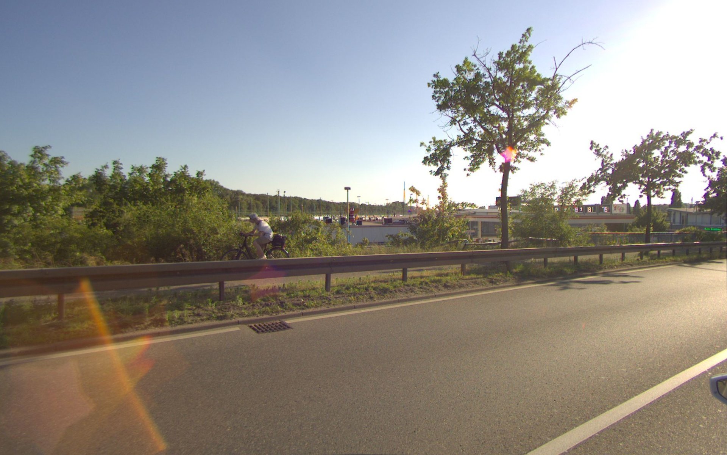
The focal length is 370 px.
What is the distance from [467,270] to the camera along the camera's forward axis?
10508 millimetres

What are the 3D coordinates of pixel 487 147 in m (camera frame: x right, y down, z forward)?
(3.73, -2.45, 11.47)

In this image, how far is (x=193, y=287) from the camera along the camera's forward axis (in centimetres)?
757

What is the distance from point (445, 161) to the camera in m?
11.6

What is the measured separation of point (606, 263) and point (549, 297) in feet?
23.8

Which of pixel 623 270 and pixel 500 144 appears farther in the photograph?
pixel 623 270

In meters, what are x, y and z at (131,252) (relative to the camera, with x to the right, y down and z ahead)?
(-5.80, 0.52, 9.20)

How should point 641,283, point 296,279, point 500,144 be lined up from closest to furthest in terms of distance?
point 296,279 → point 641,283 → point 500,144

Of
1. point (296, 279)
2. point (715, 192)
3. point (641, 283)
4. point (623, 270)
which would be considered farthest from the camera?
point (715, 192)

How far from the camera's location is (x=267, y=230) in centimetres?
920

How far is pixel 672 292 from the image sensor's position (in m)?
8.79

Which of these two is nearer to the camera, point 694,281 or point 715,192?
point 694,281

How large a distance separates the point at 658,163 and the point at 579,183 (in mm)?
3347

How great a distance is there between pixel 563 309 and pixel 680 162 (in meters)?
18.0

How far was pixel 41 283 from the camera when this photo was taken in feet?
14.7

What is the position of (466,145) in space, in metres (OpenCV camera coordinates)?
(3.13, -2.55, 11.67)

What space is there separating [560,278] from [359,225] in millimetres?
30109

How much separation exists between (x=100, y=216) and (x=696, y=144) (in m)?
23.9

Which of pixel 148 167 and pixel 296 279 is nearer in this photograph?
pixel 296 279

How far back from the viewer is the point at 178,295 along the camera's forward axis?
6.46m

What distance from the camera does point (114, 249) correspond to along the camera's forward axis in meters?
9.22

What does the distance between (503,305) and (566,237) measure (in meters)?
16.3

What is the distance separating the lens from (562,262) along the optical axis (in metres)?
12.9
